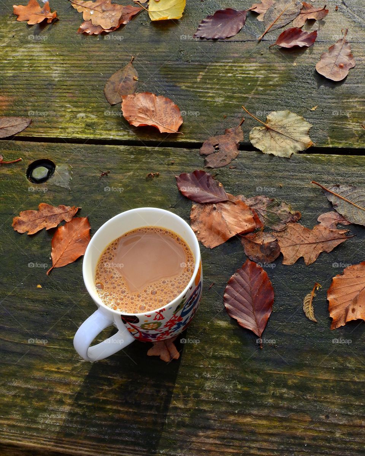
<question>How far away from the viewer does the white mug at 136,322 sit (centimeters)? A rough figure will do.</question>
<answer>Roughly 39 cm.</answer>
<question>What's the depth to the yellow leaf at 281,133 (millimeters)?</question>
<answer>Roughly 516 mm.</answer>
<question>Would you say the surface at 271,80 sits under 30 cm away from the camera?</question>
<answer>No.</answer>
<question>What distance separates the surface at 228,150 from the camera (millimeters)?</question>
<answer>Roughly 512 mm.</answer>
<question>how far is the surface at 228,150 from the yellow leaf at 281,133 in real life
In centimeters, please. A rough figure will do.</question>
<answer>Roughly 5 cm.</answer>
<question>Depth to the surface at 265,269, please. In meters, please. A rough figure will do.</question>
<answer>Roughly 0.47 m.</answer>
